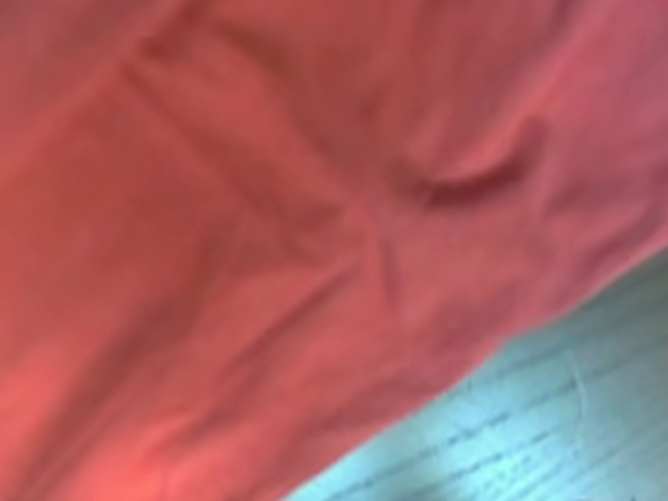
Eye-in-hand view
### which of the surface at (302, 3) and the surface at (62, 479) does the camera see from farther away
The surface at (62, 479).

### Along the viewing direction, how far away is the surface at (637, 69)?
285 mm.

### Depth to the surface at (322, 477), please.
324 mm.

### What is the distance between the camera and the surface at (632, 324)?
309 mm.

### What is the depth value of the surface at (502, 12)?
278 mm.

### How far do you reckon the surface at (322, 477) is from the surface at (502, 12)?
197 mm.

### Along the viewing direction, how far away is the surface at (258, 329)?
306 mm.

